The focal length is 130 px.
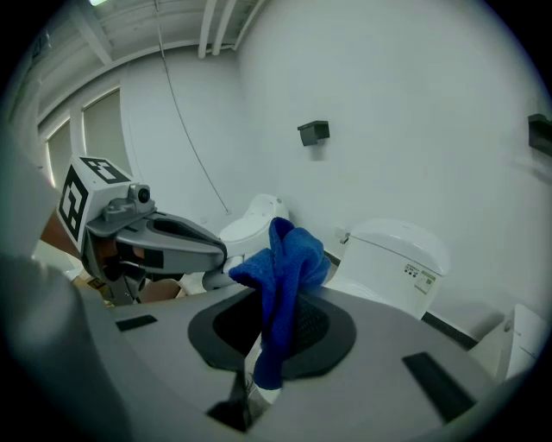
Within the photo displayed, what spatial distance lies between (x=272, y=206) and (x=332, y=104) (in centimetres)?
82.5

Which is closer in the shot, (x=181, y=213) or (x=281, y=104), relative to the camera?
(x=281, y=104)

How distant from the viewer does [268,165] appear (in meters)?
1.364

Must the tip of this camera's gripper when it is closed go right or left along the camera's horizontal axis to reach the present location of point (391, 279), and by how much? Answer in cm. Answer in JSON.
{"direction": "right", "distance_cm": 40.9}

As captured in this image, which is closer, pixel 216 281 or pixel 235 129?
pixel 216 281

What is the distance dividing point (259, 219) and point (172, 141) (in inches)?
52.18

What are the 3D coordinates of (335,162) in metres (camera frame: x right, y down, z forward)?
(0.348, -0.354, 0.725)

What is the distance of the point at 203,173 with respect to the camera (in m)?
1.354

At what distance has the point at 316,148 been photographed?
791mm

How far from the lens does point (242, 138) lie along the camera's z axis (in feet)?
4.587

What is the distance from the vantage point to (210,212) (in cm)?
154.4

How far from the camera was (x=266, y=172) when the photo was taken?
57.57 inches

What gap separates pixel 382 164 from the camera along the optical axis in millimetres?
491

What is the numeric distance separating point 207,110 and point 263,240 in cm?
156.8

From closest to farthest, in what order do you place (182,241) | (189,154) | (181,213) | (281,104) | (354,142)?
(182,241), (354,142), (281,104), (189,154), (181,213)

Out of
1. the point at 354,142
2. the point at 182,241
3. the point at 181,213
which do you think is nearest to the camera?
the point at 182,241

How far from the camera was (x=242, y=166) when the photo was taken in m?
1.515

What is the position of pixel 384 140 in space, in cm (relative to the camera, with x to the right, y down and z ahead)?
(47.6, -36.0, 43.5)

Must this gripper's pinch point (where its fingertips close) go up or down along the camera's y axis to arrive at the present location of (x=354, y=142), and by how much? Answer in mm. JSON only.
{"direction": "up", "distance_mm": 463}

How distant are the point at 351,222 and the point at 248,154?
4.514ft

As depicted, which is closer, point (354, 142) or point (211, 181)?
point (354, 142)

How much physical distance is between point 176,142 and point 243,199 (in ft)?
3.500

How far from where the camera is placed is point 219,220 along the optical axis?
1624 millimetres

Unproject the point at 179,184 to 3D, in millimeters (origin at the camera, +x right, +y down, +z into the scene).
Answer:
(-1134, -418, 1271)

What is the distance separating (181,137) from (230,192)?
0.875m

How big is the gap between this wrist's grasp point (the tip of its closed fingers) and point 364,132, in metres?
0.751

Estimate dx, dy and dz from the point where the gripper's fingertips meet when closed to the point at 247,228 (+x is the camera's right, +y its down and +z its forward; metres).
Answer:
(-0.243, 0.011, 0.954)
